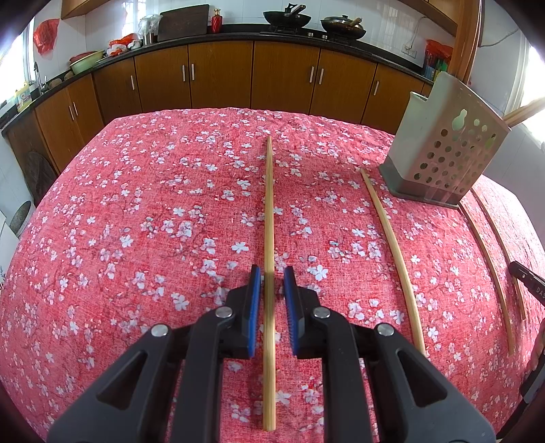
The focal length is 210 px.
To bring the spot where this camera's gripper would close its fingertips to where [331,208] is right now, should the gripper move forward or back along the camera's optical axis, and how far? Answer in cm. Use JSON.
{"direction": "forward", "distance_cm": 4.5}

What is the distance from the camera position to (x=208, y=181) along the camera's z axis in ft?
0.599

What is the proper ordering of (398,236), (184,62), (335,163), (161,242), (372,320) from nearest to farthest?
(372,320), (161,242), (398,236), (335,163), (184,62)

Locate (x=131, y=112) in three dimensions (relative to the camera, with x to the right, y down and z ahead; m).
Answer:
(-0.980, -0.769, 1.073)

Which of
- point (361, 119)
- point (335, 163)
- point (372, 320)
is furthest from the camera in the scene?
point (361, 119)

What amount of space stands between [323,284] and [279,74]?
1265 mm

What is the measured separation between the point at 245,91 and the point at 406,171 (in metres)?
1.214

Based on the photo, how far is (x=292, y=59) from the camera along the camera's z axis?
931 millimetres

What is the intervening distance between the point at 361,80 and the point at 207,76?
3.115 ft

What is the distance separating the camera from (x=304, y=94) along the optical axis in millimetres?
1114

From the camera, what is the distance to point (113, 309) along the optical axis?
0.100 m

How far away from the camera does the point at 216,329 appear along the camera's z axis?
2.49 inches

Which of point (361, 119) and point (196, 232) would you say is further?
point (361, 119)

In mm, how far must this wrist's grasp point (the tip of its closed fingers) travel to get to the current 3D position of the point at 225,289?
30

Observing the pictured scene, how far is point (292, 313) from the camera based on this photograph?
0.076m

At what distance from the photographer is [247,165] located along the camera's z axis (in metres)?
0.202

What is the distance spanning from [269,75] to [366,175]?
1149 millimetres

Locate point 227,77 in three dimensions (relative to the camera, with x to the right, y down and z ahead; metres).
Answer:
(-0.261, -0.859, 1.002)

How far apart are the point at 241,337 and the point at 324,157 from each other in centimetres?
21.0

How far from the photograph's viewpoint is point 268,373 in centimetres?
9.2

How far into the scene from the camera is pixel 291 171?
0.202 meters

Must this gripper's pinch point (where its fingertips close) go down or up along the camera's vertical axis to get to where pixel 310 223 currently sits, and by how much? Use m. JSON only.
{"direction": "up", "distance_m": 0.034}

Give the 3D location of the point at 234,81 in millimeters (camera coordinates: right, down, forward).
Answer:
(-221, -842, 1030)

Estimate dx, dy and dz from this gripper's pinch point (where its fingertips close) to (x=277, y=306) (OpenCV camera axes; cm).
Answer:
(0.4, 1.6, -1.1)

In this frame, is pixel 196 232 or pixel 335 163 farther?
pixel 335 163

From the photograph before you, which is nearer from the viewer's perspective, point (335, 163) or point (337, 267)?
point (337, 267)

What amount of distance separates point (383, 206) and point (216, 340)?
0.620 ft
